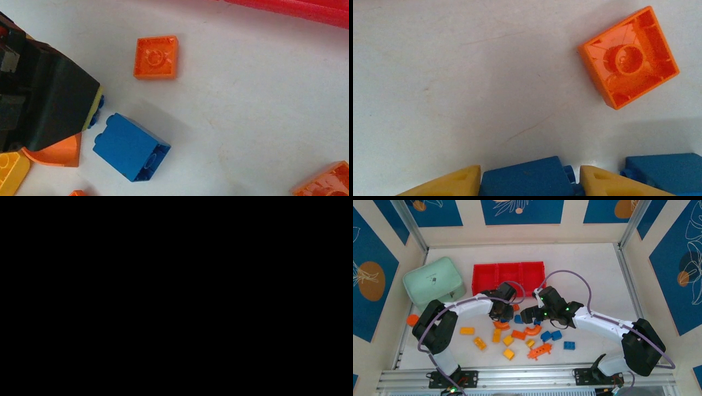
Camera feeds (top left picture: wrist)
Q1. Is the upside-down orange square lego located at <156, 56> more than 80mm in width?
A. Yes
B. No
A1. B.

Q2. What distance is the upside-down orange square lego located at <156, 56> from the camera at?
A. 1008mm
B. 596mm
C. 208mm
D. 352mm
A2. C.

